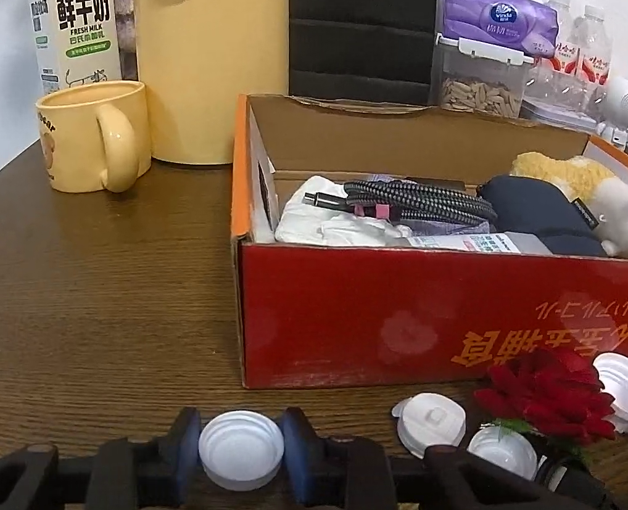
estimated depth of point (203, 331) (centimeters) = 21.2
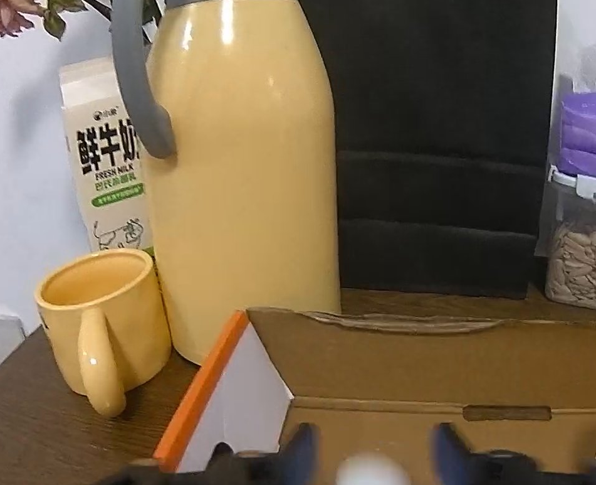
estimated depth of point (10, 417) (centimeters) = 29.0
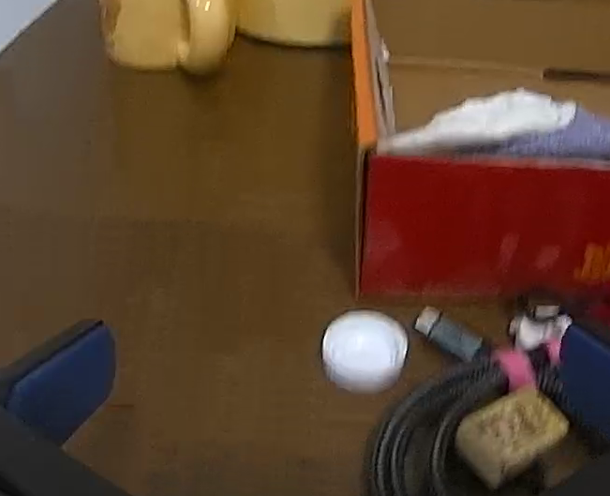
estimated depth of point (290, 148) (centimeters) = 37.3
